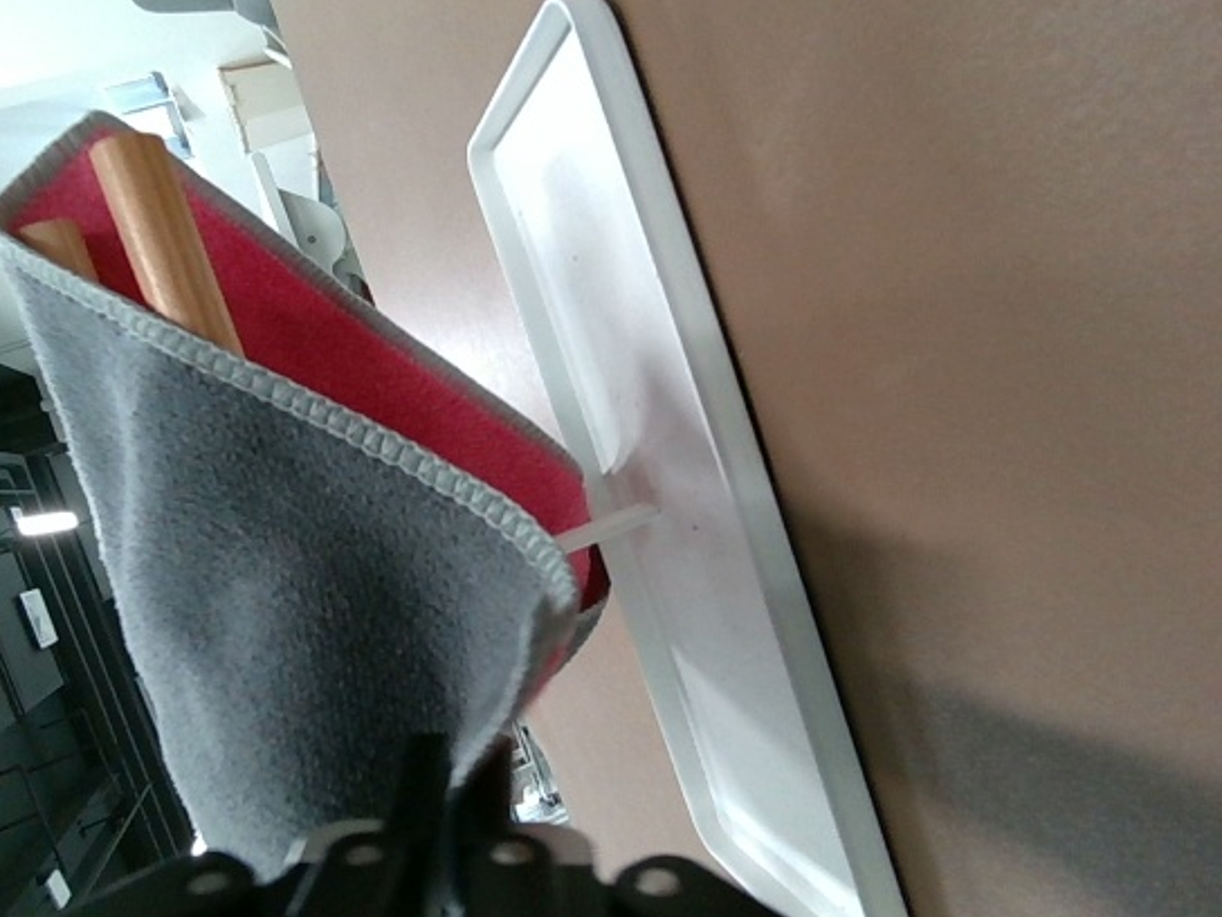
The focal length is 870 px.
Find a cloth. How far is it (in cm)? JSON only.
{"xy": [326, 515], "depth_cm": 16.3}
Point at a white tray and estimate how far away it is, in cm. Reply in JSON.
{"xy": [564, 156], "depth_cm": 21.0}
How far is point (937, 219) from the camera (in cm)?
11.0
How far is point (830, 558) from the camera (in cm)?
16.4
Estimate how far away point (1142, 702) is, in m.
0.106
